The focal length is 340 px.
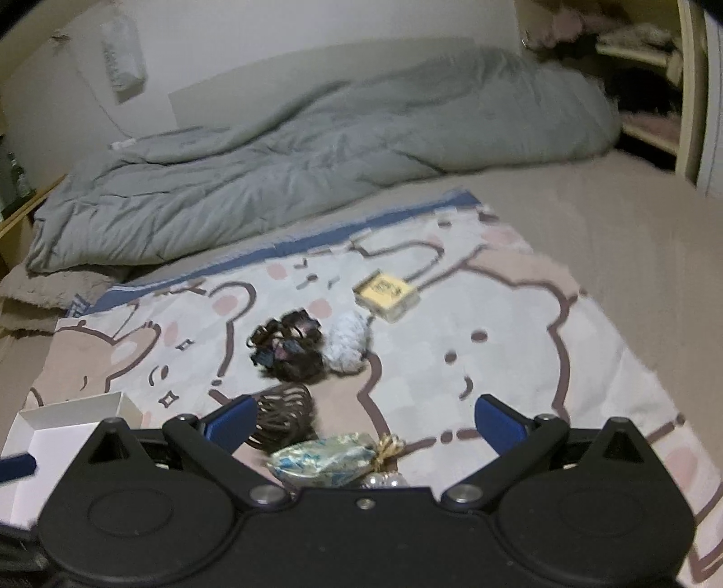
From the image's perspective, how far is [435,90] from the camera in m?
0.845

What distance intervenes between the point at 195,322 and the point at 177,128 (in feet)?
3.035

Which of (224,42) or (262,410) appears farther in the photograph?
(224,42)

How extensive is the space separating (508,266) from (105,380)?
65.7 centimetres

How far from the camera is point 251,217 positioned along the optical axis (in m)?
0.696

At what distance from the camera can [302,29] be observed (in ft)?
2.715

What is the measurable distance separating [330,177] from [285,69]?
23.86 inches

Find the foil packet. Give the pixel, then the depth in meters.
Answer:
(324, 461), 0.225 meters

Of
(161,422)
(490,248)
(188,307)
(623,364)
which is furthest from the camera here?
(188,307)

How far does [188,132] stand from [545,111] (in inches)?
44.66

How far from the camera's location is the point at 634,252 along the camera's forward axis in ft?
1.417

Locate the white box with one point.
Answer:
(68, 433)

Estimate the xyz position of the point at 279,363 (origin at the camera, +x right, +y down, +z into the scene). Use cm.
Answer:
(-10.0, 5.5, 36.6)

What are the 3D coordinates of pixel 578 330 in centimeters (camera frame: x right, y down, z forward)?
(24.3, 2.0, 33.8)

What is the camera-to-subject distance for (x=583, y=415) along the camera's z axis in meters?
0.268

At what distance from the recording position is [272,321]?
1.255 ft

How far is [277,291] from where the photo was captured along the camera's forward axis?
507mm

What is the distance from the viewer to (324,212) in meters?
0.714

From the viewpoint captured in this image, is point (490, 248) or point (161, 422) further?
point (490, 248)
